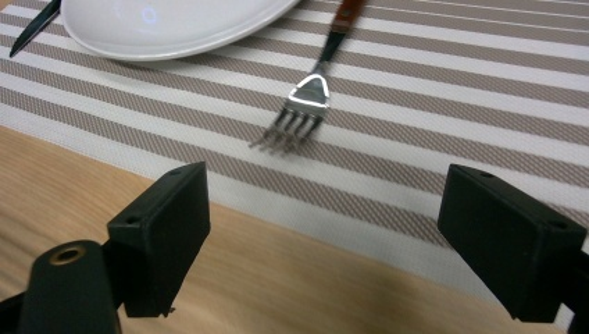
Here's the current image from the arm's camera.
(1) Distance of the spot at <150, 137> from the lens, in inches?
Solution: Its depth is about 6.9 inches.
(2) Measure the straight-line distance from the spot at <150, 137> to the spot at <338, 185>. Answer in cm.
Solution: Looks like 11.2 centimetres.
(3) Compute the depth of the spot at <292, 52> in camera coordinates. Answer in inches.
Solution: I'd say 7.6 inches.
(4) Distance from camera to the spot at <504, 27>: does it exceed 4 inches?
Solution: yes
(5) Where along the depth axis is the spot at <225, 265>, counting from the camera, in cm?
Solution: The depth is 13.3 centimetres.
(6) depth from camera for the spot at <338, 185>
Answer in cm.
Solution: That's 14.4 centimetres.
